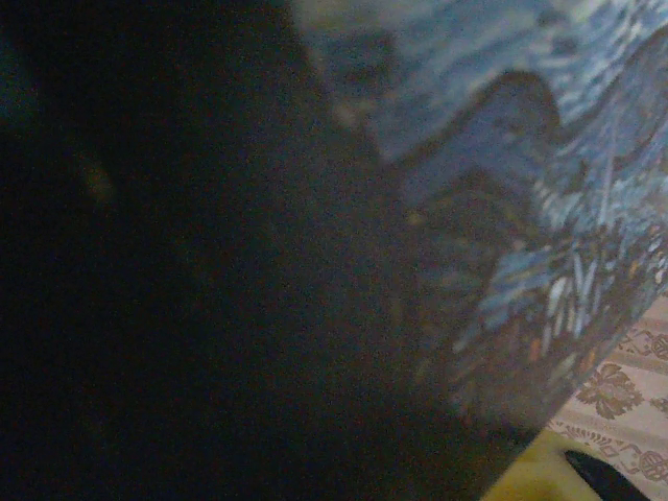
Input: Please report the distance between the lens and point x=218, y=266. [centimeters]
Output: 3.4 centimetres
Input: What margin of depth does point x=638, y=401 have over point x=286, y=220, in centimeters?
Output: 46.0 centimetres
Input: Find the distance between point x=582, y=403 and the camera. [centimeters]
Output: 51.7 centimetres
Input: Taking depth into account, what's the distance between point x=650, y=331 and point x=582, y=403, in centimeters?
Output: 12.8 centimetres
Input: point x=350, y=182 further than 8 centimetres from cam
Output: no
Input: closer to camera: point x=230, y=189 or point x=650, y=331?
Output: point x=230, y=189
